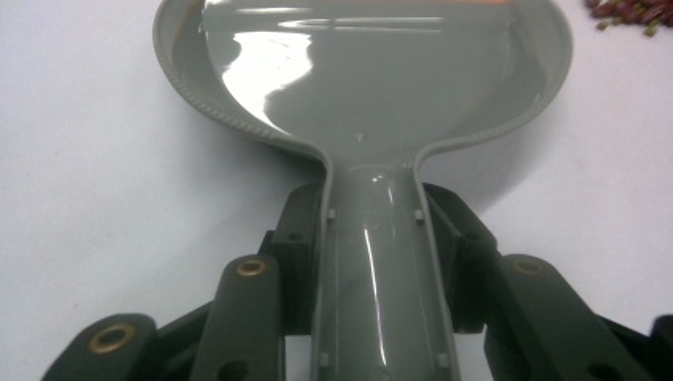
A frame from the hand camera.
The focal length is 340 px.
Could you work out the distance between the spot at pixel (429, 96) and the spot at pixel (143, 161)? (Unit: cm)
12.9 centimetres
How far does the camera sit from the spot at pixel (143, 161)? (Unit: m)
0.147 metres
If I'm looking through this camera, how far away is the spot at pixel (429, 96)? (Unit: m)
0.156 metres
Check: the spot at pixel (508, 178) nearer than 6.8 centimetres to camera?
No
